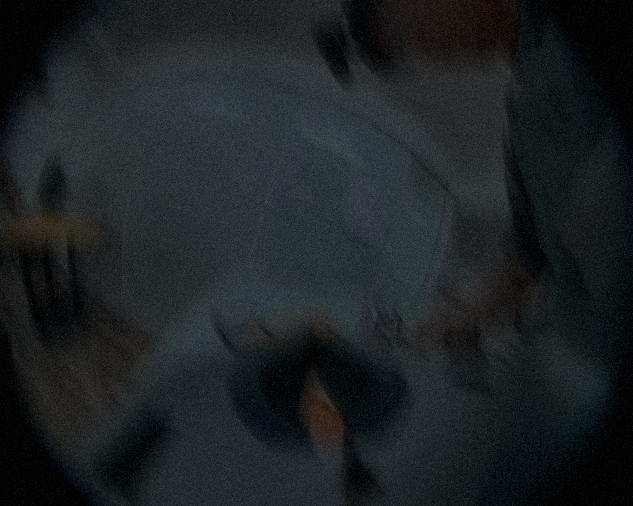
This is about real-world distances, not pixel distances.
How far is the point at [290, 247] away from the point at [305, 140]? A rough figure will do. roughly 82 cm
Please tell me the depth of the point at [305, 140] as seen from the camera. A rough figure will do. It's roughly 97 cm from the lens.
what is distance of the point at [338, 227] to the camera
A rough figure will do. Roughly 114 cm from the viewpoint.
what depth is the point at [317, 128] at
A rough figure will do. I'd estimate 98 cm.
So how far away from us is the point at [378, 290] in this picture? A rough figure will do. It's roughly 131 cm from the lens.
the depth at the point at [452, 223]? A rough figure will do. The camera is 156 cm from the point at [452, 223].
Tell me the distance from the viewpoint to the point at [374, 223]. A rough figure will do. It's roughly 122 cm from the lens.
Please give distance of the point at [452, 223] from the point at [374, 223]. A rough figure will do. Just about 135 cm.
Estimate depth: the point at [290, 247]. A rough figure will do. 106 cm from the camera.
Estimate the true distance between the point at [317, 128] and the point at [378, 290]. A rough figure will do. Estimated: 148 cm.
